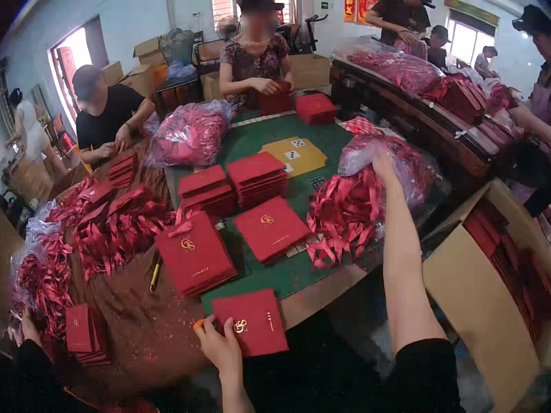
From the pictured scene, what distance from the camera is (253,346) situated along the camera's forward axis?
37.2 cm

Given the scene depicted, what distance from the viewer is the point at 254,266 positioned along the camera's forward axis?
0.487 m

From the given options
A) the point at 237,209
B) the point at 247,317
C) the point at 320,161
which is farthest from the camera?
the point at 320,161

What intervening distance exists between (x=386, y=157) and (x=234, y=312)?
536 millimetres

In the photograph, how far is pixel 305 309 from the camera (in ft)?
1.437

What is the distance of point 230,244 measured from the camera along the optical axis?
53.1 cm

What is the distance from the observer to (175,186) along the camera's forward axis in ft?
2.201

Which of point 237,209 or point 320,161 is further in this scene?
point 320,161

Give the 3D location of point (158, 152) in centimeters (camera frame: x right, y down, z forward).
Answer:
(-44.2, -20.3, 68.8)

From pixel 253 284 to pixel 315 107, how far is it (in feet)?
2.914

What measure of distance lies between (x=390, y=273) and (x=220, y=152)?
2.147ft

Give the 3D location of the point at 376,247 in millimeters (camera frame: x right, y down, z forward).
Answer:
(251, 104, 481)

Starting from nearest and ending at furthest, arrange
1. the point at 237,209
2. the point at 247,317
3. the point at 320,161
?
the point at 247,317 < the point at 237,209 < the point at 320,161

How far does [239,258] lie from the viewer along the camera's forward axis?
0.506m

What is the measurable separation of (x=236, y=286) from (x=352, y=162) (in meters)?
0.482

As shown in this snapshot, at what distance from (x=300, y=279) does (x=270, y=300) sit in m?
0.087

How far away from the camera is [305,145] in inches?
31.21

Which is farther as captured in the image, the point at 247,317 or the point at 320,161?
the point at 320,161

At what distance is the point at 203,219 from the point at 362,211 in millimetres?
395

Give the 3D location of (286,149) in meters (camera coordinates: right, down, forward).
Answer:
(0.041, -0.217, 0.779)

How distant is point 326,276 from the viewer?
18.20 inches

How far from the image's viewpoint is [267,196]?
57.6cm
